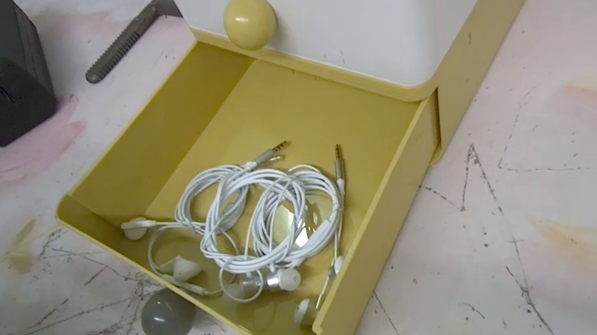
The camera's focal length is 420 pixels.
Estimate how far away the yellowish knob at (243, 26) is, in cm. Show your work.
True size ≈ 2.9 cm
Opposite edges: (230, 40), (268, 2)
Size in pixels = √((268 − 230)² + (40 − 2)²) = 54 px
Distance from the camera = focal length × true size ÷ size in pixels = 420 × 2.9 ÷ 54 = 22.6 cm
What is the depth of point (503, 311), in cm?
23.0
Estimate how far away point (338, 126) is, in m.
0.319
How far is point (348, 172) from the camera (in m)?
0.297
